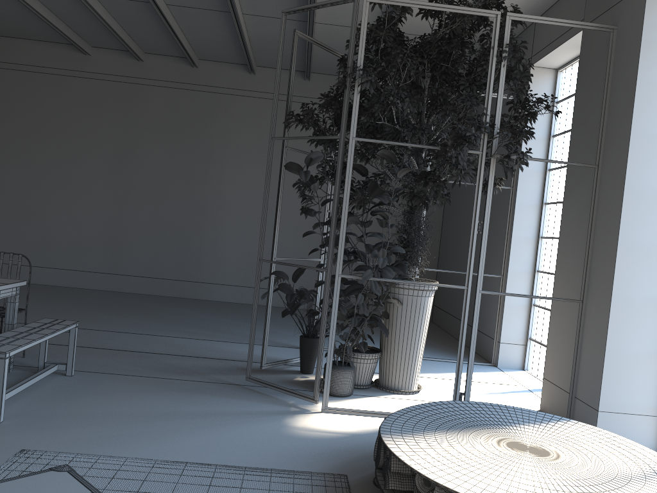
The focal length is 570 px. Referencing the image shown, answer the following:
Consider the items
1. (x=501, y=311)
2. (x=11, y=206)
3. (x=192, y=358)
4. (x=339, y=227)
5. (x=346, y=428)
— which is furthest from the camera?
(x=11, y=206)

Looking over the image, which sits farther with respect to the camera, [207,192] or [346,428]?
[207,192]

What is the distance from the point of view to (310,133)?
410 inches

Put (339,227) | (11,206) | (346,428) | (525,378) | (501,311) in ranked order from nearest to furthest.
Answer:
1. (346,428)
2. (339,227)
3. (525,378)
4. (501,311)
5. (11,206)

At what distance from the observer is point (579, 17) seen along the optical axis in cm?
585

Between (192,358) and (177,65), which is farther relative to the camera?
(177,65)

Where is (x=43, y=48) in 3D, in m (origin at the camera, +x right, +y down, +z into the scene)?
(-5.06, -3.52, 10.11)

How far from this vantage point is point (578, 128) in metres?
5.19

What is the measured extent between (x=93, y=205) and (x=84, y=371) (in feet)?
19.0

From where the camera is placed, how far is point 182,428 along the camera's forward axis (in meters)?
4.01

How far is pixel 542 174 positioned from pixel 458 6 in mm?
3127

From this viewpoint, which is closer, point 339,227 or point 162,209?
point 339,227

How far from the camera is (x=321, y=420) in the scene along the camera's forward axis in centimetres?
448

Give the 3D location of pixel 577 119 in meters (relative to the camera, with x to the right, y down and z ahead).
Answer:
(2.29, -1.17, 5.24)

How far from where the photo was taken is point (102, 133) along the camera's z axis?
10.2 metres

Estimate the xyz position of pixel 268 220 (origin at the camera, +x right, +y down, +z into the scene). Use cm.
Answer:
(-110, -48, 1042)

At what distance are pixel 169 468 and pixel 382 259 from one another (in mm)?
2176

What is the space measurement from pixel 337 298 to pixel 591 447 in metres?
2.11

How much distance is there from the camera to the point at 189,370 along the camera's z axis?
218 inches

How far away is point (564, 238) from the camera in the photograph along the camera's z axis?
525cm

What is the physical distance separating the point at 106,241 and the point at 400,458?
28.4ft

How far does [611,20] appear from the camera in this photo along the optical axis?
4.79 metres

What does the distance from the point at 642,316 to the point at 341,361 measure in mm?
2565
